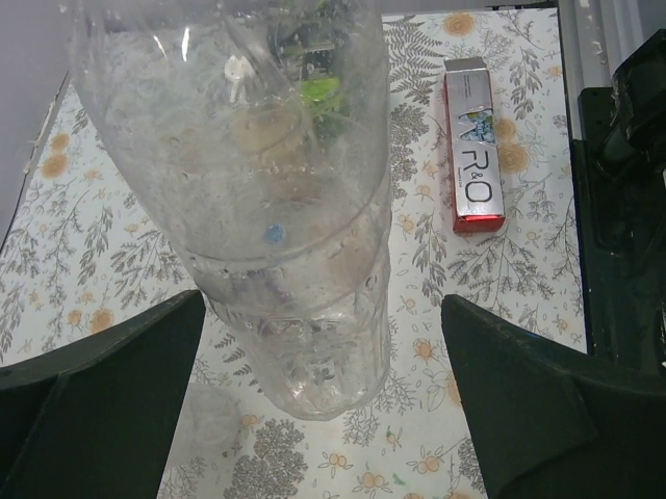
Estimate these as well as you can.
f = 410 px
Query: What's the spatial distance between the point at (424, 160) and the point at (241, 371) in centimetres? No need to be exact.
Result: 32 cm.
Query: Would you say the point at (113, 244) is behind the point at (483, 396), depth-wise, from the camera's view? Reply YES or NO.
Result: YES.
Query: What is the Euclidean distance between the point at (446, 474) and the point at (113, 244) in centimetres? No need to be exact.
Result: 46 cm.
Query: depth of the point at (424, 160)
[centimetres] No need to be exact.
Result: 48 cm.
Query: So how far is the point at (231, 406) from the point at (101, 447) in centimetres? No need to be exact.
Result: 36 cm.
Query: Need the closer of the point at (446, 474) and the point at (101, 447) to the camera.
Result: The point at (101, 447).
